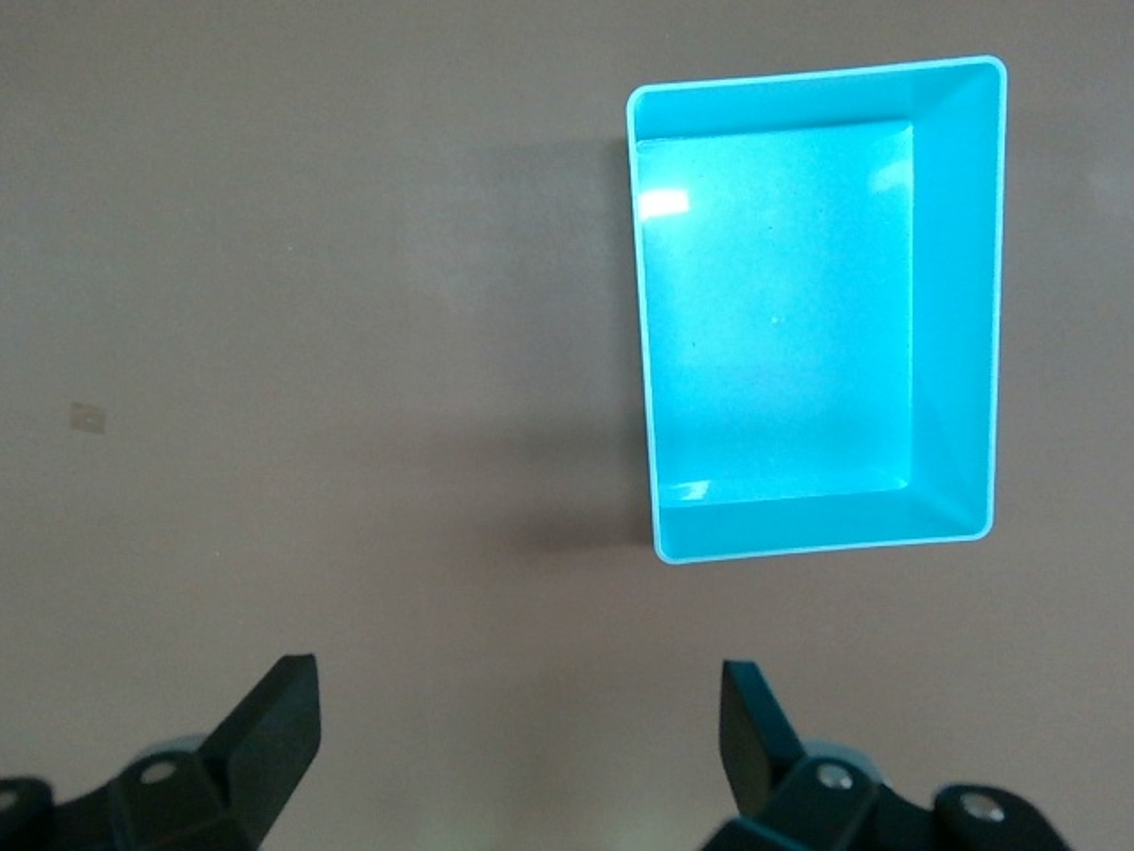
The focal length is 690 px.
I'd like to know the width of the box located at (957, 302). Give it in mm. Digits only.
252

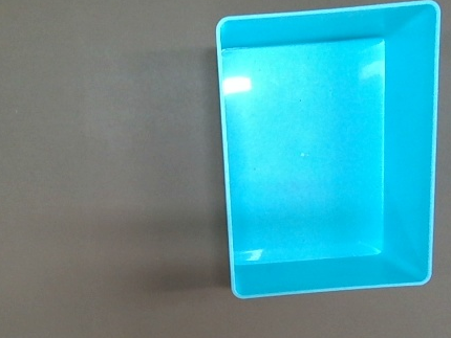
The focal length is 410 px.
I'd like to know the width of the blue box located at (409, 141). Give it in mm. Digits only.
251

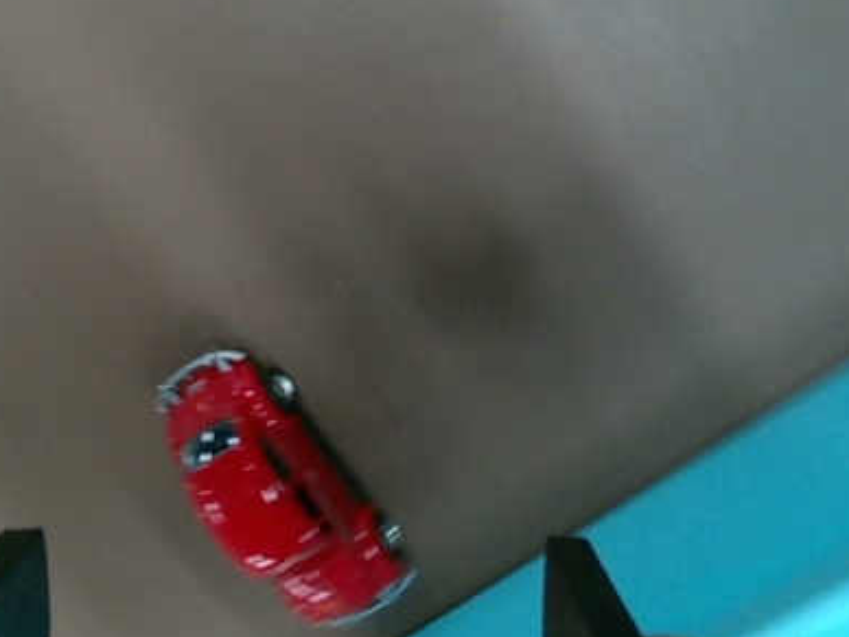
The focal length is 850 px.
I'd like to know the width of the toy located at (278, 487). Give it in mm. Digits only.
50

